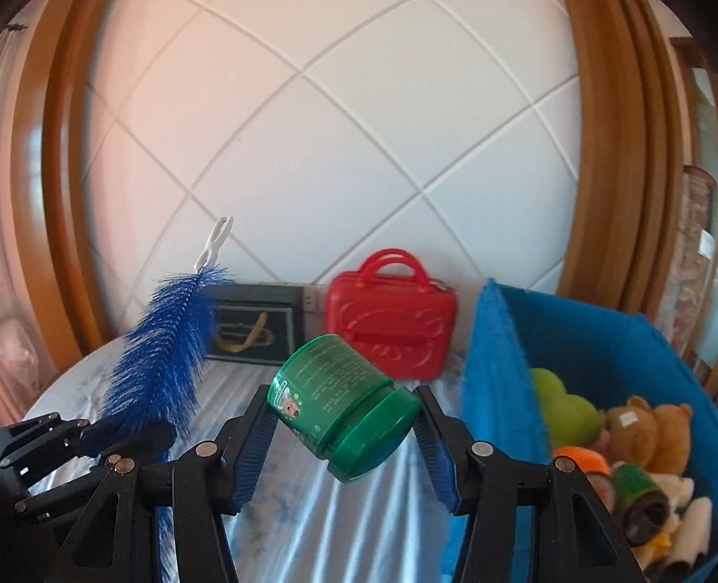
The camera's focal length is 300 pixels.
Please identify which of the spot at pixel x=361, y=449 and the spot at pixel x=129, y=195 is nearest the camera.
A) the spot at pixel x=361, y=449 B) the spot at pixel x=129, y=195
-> A
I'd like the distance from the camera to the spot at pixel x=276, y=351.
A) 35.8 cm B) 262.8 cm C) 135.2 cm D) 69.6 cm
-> D
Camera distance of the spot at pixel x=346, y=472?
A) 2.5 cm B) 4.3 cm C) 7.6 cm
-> C
